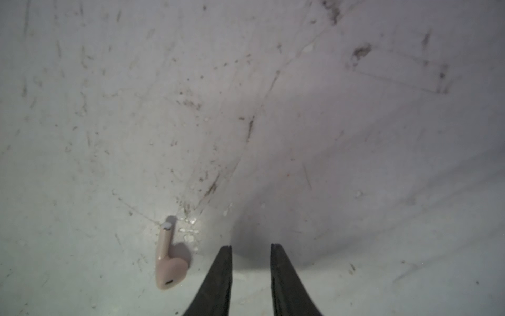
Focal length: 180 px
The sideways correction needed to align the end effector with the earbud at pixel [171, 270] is 0.05 m left.
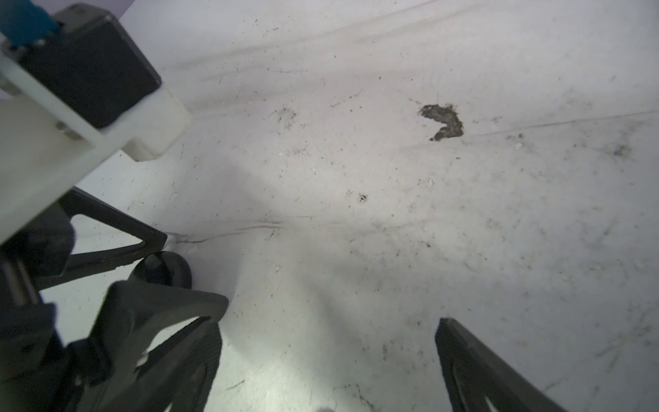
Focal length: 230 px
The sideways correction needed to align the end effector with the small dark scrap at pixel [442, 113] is 0.08 m right.
